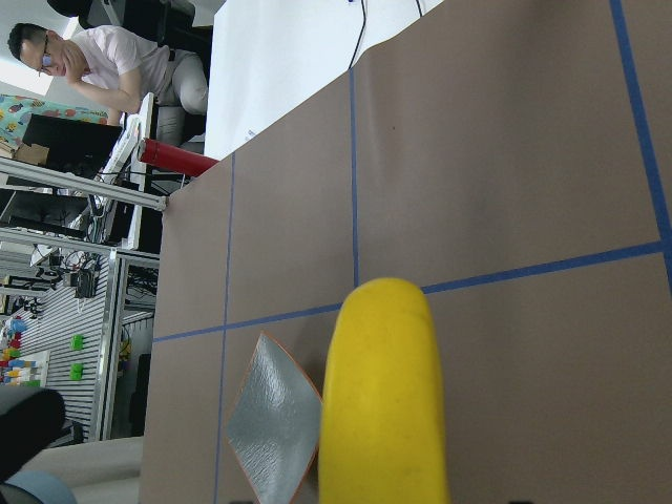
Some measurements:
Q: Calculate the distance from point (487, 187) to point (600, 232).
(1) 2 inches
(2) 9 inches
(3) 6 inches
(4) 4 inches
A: (3)
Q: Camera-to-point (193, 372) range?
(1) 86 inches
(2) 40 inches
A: (2)
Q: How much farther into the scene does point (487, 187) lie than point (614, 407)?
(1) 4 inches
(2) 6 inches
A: (2)
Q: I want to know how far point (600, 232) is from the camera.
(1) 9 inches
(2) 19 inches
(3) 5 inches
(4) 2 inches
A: (2)
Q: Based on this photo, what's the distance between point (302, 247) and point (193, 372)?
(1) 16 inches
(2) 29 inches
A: (1)
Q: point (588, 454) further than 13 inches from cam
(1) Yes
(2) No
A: (1)
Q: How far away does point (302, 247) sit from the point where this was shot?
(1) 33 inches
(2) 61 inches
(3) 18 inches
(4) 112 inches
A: (1)
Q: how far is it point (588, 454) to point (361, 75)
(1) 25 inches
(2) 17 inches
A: (1)
